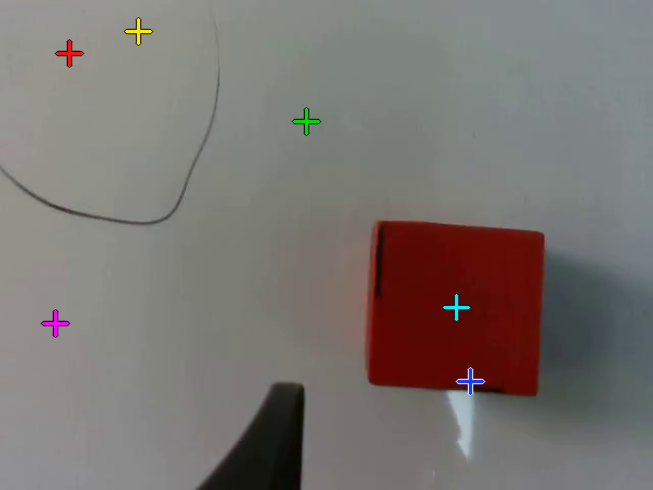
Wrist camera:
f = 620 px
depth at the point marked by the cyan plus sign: 187 mm
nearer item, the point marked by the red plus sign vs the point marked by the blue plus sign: the point marked by the blue plus sign
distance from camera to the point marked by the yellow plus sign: 254 mm
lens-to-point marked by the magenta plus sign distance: 250 mm
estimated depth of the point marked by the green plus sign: 247 mm
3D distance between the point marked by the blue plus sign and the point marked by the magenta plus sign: 164 mm
